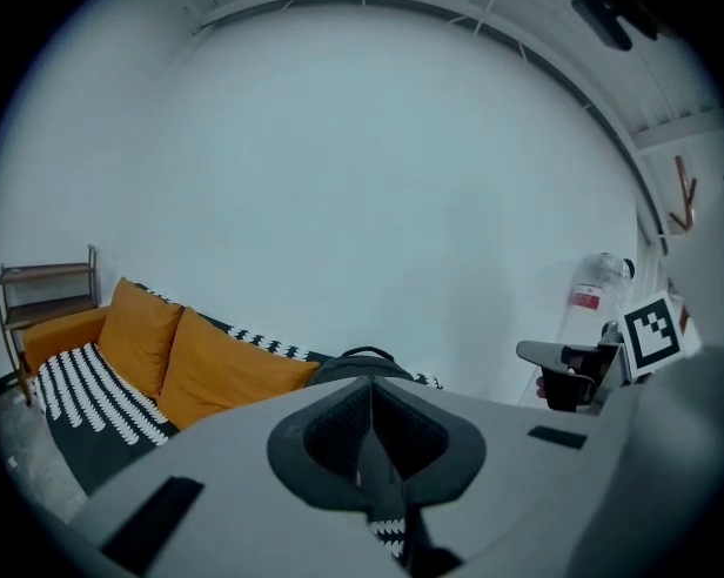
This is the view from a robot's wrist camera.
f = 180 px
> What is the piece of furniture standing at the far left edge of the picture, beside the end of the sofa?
A shelving unit
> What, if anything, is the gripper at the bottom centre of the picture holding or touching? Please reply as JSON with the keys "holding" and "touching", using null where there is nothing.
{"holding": null, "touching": null}
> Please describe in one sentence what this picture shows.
A wide-angle view from a gripper shows a room with a large plain wall, an orange sofa with cushions and a black-and-white patterned cover, a dark bag, a shelf on the left and a large clear bottle on the right.
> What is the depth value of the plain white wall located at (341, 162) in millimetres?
494 mm.
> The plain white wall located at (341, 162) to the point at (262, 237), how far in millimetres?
354 mm.
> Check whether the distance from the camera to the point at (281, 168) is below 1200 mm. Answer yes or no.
Yes.
